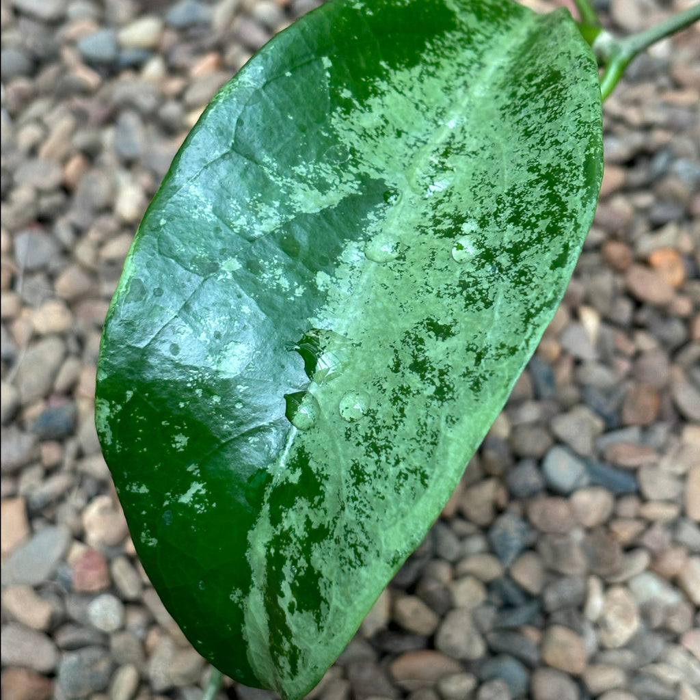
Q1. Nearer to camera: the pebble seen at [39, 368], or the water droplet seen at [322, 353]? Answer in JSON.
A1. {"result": "water droplet"}

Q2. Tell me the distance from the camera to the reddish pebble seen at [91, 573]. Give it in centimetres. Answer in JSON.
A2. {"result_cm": 22.9}

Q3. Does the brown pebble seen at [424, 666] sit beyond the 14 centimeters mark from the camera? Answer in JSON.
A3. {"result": true}

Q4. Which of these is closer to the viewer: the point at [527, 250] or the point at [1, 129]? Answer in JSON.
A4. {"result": "point at [527, 250]"}

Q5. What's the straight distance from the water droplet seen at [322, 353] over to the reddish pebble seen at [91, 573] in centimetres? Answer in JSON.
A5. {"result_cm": 9.1}

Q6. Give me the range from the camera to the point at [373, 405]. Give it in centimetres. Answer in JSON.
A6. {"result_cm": 16.4}

